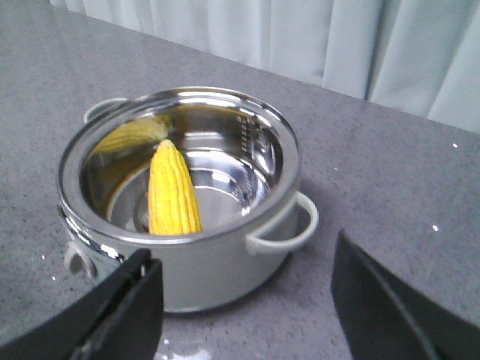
Q1. Which edge of the image, left or right, is the gripper closer to than the corn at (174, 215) is?
A1. right

Q2. After giving the photo a quarter turn to the right, is the gripper below or above the corn?
A2. below

